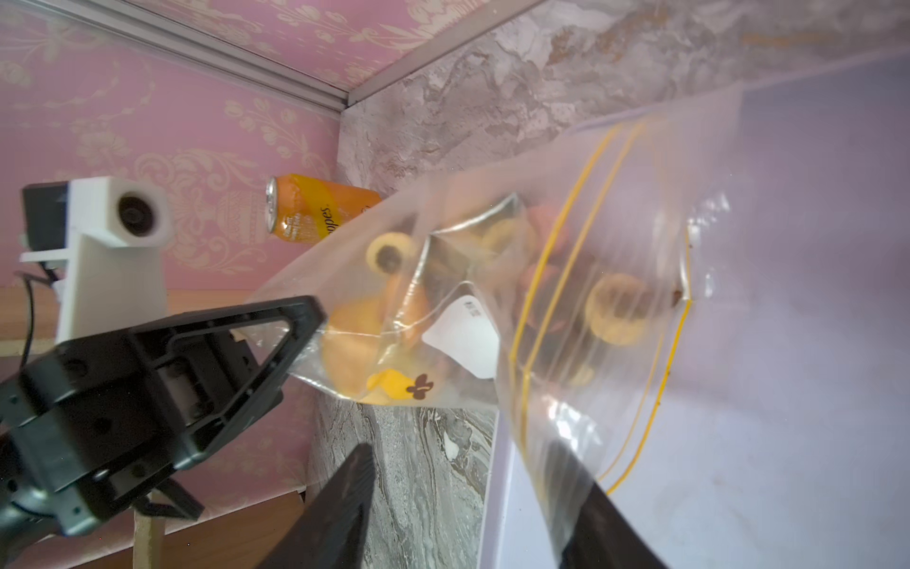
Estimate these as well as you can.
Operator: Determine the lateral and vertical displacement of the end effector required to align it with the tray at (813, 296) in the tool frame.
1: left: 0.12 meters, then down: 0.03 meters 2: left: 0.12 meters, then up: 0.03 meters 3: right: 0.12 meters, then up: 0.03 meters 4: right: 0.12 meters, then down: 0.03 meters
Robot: 3
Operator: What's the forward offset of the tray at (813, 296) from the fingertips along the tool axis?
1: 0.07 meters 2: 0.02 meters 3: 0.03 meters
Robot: 3
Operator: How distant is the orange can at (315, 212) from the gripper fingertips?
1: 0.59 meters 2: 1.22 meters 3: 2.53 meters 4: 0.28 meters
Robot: 4
